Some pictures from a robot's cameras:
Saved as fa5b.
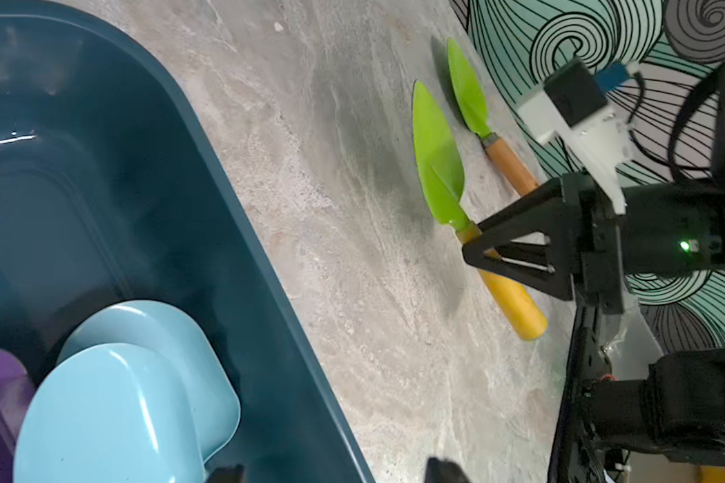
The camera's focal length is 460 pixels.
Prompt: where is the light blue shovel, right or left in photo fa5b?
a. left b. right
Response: a.

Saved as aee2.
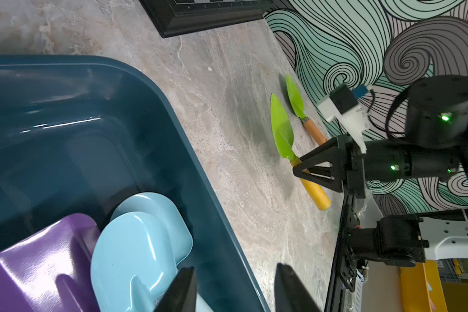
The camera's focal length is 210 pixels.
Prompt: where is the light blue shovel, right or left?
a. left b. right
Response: a.

